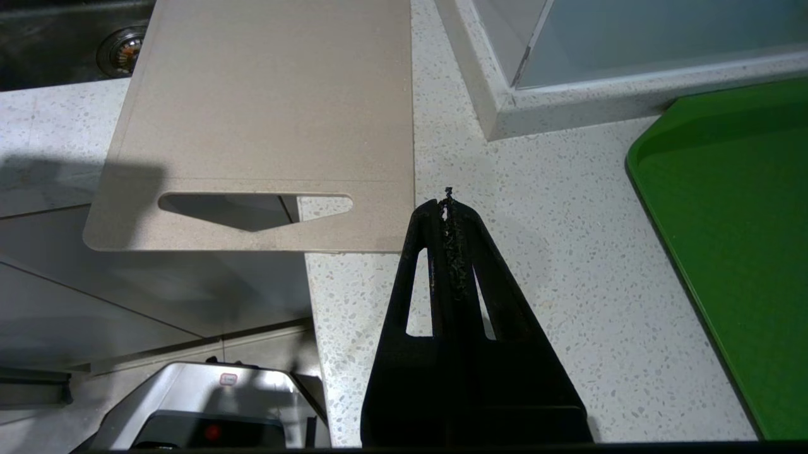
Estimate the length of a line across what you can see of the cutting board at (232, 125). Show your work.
Physical size ≈ 25.0 cm
Opposite edges: (117, 125), (412, 125)
Size in the image = 412 - 117 = 295 px
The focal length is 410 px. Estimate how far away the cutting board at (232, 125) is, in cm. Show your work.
Distance from the camera = focal length · physical size / size in the image = 410 · 25.0 / 295 = 34.7 cm
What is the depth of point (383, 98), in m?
0.36
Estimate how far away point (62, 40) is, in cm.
63.1
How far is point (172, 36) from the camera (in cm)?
37.7
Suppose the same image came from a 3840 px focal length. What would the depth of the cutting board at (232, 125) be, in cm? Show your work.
Distance from the camera = focal length · physical size / size in the image = 3840 · 25.0 / 295 = 325.4 cm
